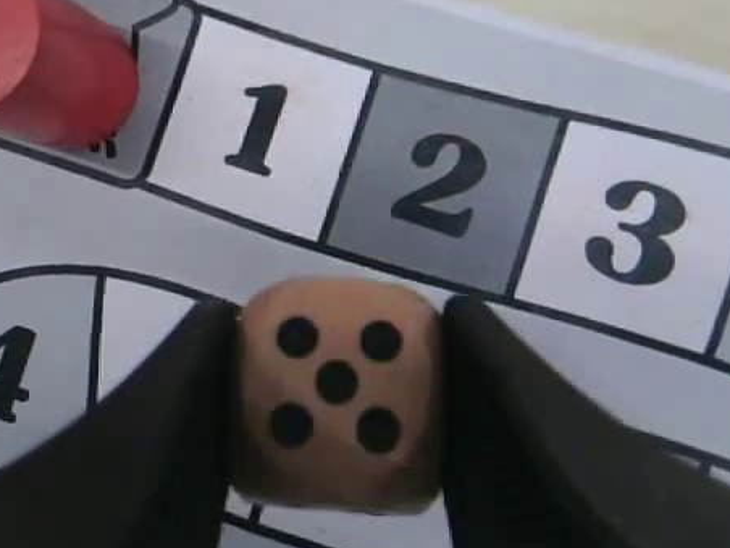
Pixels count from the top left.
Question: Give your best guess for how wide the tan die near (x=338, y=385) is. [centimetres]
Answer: 2.8

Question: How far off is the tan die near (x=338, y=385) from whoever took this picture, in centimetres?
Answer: 10.8

